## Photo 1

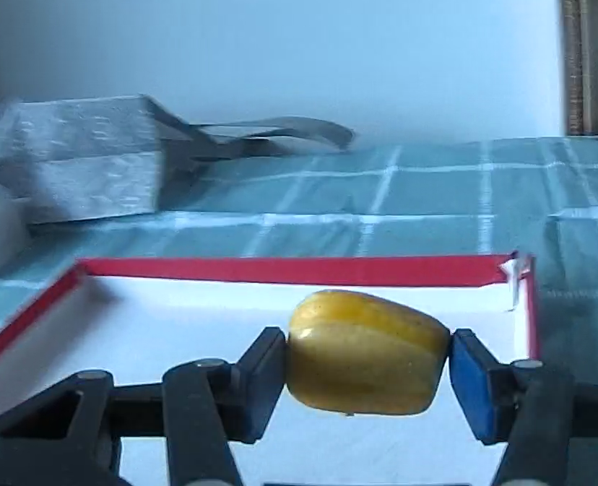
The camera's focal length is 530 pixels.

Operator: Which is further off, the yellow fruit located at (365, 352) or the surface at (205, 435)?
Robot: The yellow fruit located at (365, 352)
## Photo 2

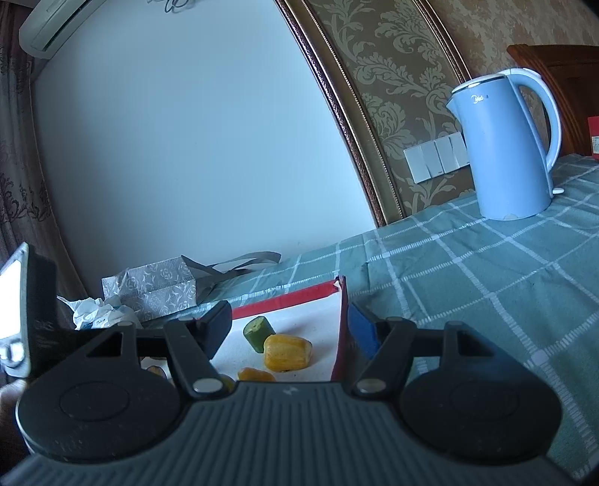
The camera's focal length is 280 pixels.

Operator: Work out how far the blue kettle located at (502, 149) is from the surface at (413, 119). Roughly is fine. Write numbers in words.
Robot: Three hundred twenty millimetres
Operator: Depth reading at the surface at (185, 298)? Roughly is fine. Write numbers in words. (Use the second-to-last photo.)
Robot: Three hundred sixty-one millimetres
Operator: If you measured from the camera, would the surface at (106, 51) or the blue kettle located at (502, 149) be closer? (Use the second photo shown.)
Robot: The blue kettle located at (502, 149)
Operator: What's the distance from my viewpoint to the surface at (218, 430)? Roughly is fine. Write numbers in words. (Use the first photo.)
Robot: Seventy-five millimetres
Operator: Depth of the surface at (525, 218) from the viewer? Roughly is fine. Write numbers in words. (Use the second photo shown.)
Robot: Three hundred nineteen millimetres
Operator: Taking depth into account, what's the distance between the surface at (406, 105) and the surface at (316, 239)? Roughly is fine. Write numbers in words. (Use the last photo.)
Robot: Four hundred forty-two millimetres
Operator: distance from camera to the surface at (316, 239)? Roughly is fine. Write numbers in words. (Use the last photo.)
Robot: Seven hundred ninety-three millimetres
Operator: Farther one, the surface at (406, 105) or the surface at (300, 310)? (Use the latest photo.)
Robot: The surface at (406, 105)
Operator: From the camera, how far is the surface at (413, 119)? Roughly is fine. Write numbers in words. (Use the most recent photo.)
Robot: Five hundred ninety-eight millimetres
